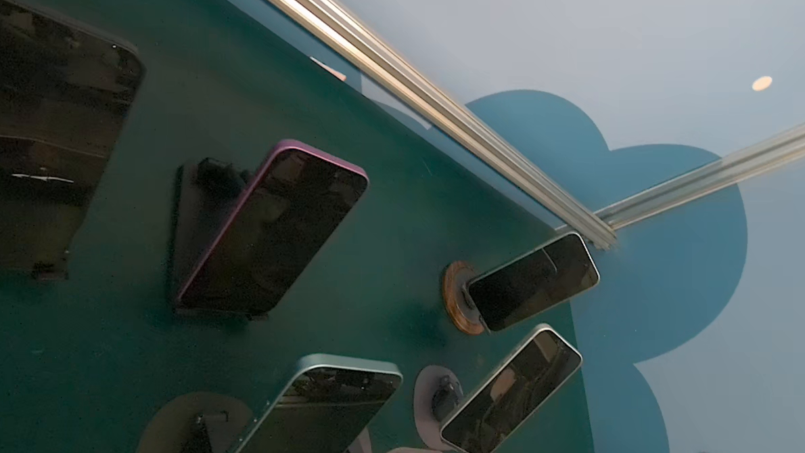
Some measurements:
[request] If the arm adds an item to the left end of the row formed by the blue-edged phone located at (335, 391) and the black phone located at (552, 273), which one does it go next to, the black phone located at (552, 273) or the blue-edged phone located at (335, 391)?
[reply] the blue-edged phone
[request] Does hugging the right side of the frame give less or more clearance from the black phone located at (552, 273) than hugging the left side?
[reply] less
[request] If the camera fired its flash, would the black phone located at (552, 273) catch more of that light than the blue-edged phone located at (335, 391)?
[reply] no
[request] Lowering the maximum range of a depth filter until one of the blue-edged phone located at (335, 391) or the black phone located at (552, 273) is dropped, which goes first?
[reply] the black phone
